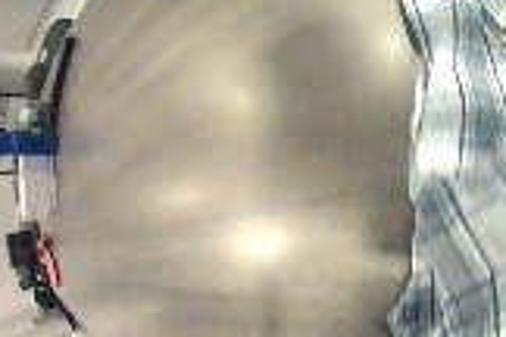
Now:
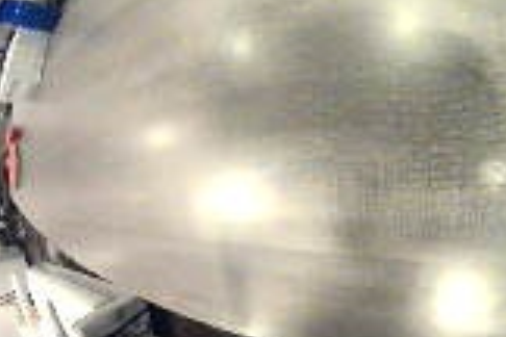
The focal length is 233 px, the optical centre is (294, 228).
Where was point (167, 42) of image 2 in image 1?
[153, 228]
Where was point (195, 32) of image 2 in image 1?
[171, 227]
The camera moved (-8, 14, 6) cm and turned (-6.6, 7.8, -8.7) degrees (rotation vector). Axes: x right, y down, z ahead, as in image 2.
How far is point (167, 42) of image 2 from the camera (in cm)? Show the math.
Match in image 1: (153, 228)
Lens distortion: too large to triangulate
Depth by eye ≈ 18.8 cm
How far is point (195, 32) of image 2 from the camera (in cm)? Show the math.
Match in image 1: (171, 227)
Lens distortion: too large to triangulate
Depth by eye ≈ 17.7 cm
